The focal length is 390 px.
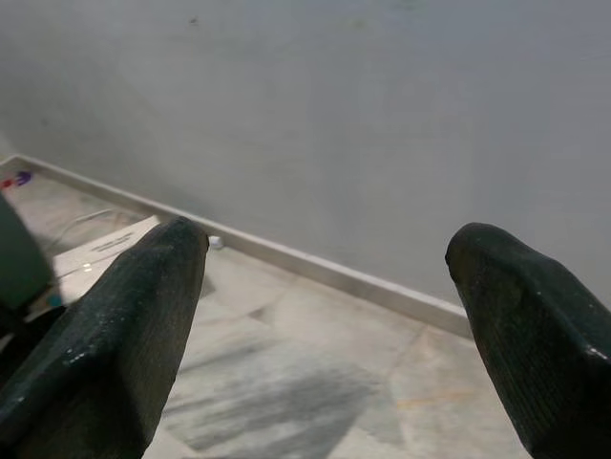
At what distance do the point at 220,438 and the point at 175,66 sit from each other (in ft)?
2.567

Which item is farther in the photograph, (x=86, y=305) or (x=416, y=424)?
(x=416, y=424)

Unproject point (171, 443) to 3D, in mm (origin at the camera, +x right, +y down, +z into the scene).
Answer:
(-274, 453, 798)

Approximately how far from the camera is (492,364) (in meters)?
0.080

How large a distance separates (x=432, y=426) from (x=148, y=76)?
0.952m

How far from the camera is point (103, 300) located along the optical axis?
6.2 centimetres

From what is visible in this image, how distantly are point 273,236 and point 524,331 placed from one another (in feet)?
3.131

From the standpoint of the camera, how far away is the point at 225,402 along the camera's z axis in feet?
2.735

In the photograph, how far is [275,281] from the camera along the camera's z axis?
1.044 meters

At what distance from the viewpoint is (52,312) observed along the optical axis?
1.059 meters

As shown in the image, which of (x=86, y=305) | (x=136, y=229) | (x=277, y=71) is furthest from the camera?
(x=136, y=229)

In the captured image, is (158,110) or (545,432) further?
(158,110)

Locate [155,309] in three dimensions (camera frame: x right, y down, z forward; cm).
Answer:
(-2.5, 1.4, 6.6)

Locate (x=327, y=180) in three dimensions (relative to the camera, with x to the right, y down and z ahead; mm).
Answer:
(51, -93, 800)

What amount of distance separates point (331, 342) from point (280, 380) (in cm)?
14.2

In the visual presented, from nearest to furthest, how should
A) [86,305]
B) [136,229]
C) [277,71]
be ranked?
1. [86,305]
2. [277,71]
3. [136,229]

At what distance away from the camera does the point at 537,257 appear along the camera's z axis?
0.074 metres

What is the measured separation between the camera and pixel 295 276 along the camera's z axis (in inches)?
41.15

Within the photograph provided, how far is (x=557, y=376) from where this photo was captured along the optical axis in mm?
61

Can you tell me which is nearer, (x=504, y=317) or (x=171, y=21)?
(x=504, y=317)

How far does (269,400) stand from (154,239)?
830 millimetres

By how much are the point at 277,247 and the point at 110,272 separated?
3.137ft

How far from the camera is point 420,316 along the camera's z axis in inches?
34.91
